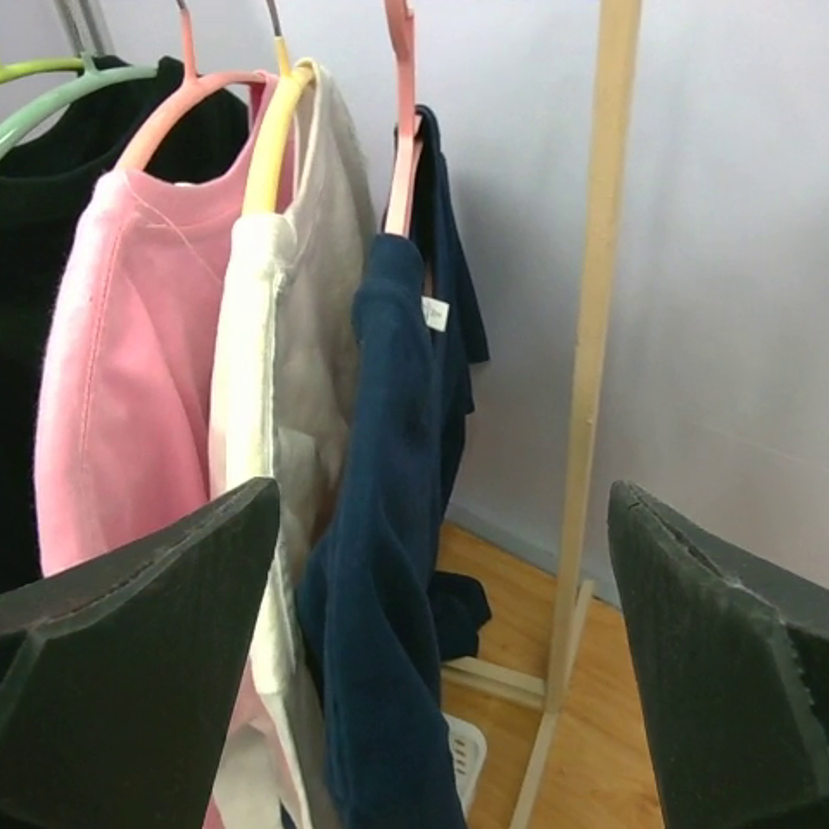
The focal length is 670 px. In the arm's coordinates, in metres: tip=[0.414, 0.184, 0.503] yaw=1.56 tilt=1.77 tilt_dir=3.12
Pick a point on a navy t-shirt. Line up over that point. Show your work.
Navy t-shirt: pixel (380, 570)
Spot straight below the gripper: (454, 747)
Error right in the image ≈ -0.019 m
Error up in the image ≈ 0.016 m
Image right, in the arm's axes = (cos(yaw), sin(yaw)) = (cos(1.56), sin(1.56)) = (0.011, 1.000)
Image up, in the arm's axes = (-sin(yaw), cos(yaw)) = (-1.000, 0.011)
Move = error right * image right + error up * image up = -0.019 * (0.011, 1.000) + 0.016 * (-1.000, 0.011) = (-0.016, -0.019) m
Goal = tip + move = (0.414, 0.184) + (-0.016, -0.019) = (0.398, 0.165) m
Distance to move = sqrt((-0.016)^2 + (-0.019)^2) = 0.025 m
Lined up before moving (within 0.02 m)? 0.025 >= 0.02, so no
